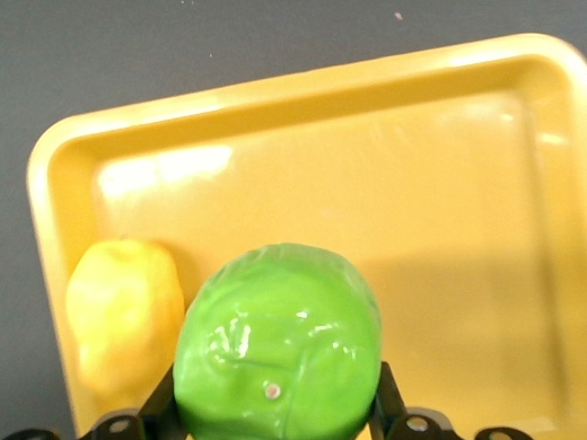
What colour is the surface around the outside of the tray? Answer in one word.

Grey

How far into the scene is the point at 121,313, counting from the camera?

23.2 cm

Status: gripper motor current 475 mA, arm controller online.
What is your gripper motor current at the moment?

475 mA

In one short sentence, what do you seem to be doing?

I seem to be picking up an object from a tray or placing one in it.

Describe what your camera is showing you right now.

A shiny, rounded green object sits between the black gripper parts at the bottom of the view. Behind it is a yellow tray with a lumpy yellow object at its left side. The tray rests on a dark grey surface.

